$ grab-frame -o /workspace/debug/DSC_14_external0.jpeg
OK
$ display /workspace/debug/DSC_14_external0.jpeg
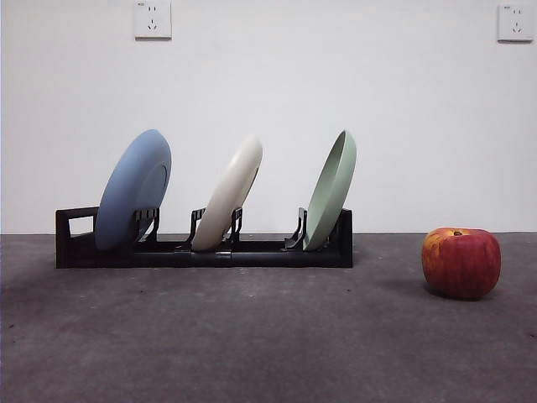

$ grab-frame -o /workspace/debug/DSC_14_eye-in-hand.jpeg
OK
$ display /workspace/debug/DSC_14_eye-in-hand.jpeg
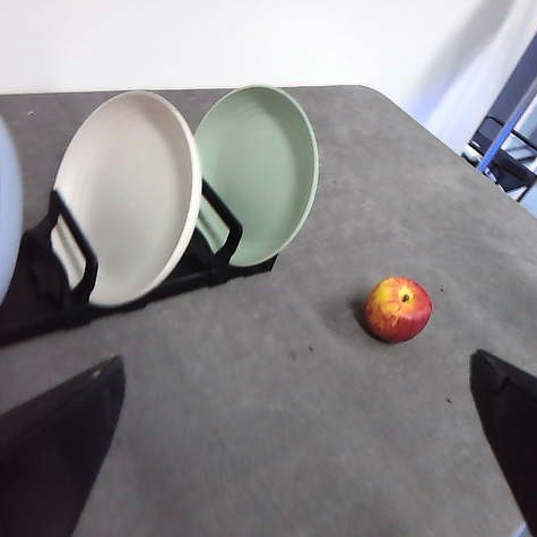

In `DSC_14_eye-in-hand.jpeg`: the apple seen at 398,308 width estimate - 7.2 centimetres.
